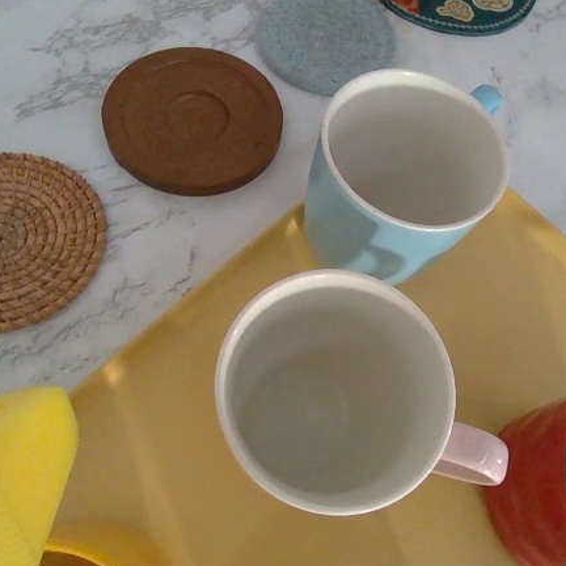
So how far is the yellow tray at [536, 325] from the woven coaster at [7, 227]? Report lengths in metres.
roughly 0.305m
Find which of the brown wooden coaster at [190, 114] and the red mug at [548, 514] lies farther from the camera.
the brown wooden coaster
What's the minimum gripper opening that fits around the brown wooden coaster at [190, 114]? Report lengths in metres.
roughly 0.108m
How far does the camera sit from the pink handle? Report lengths in metres.
roughly 0.183m
